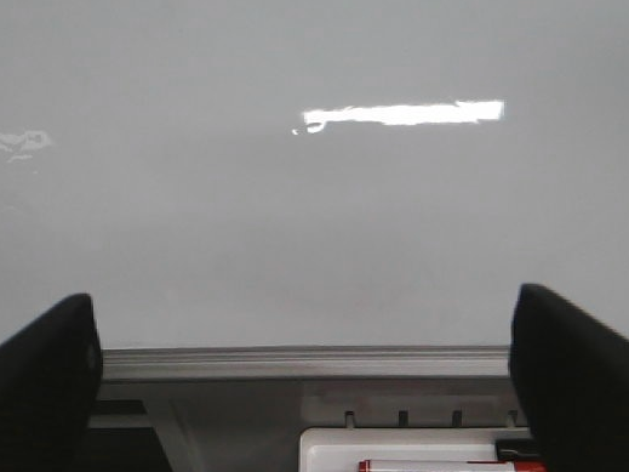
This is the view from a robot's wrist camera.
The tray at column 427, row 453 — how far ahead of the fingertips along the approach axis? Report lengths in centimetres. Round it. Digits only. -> 25
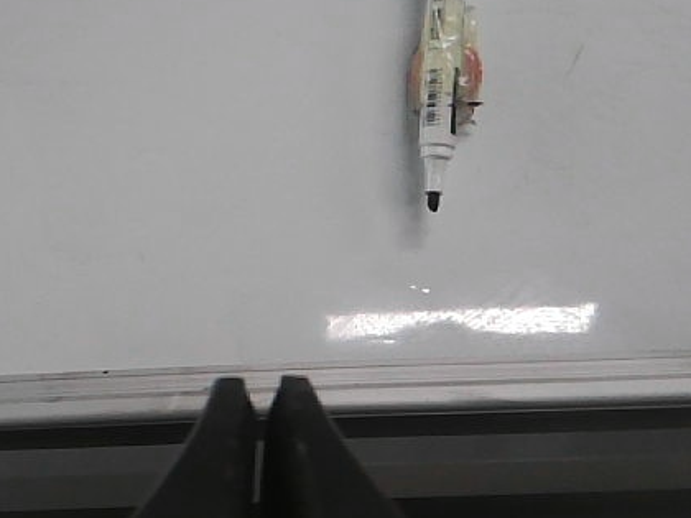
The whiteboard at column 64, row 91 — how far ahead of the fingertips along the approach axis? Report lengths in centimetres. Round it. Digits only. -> 25
